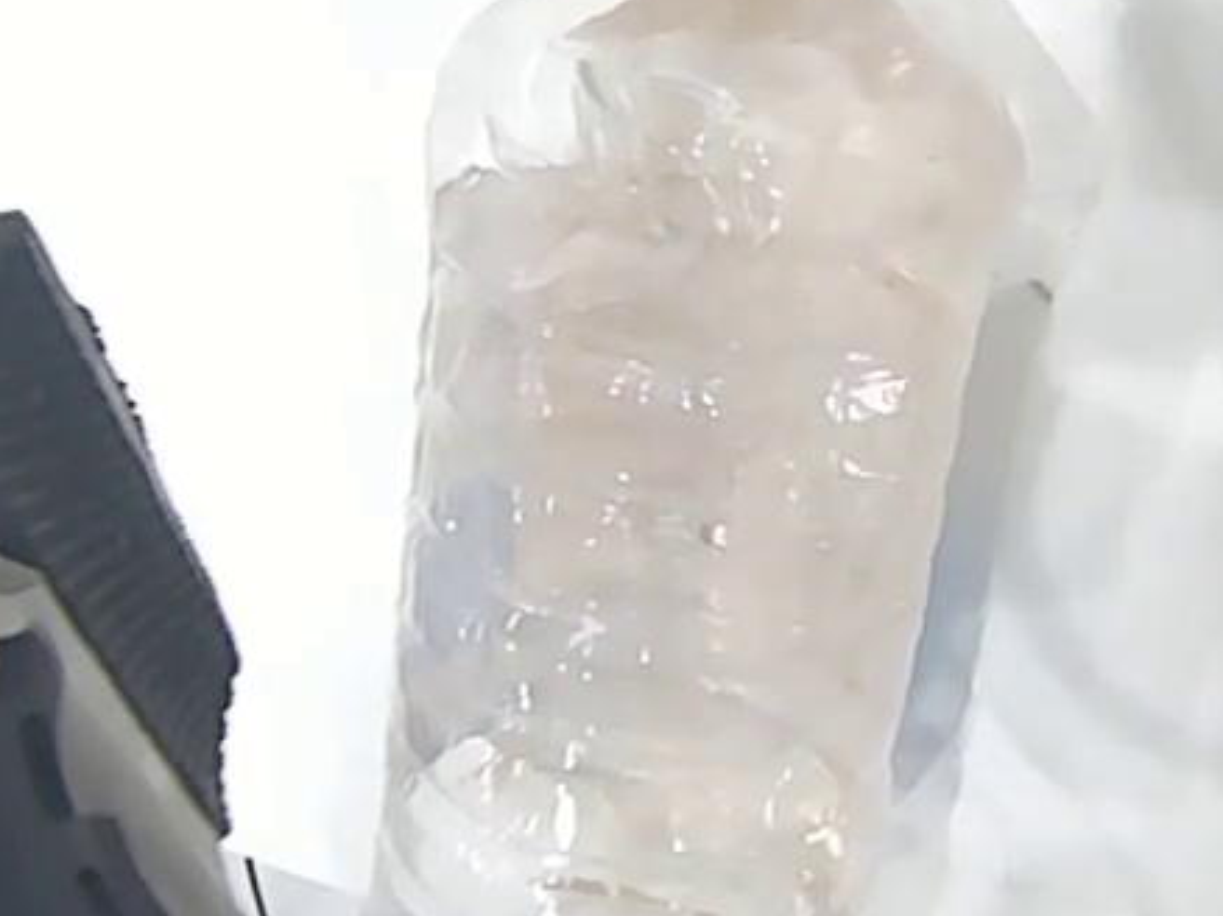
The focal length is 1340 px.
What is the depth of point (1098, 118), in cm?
17.1
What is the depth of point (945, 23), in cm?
17.3
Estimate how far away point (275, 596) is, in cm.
23.7
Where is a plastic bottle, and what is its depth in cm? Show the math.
Location: (724, 202)
Edge pixels: (429, 307), (953, 420)
Apparent size = √((953 - 429)² + (420 - 307)²) = 536 px
Real size ≈ 6.0 cm
Depth = focal length × real size / apparent size = 1340 × 6.0 / 536 = 15.0 cm
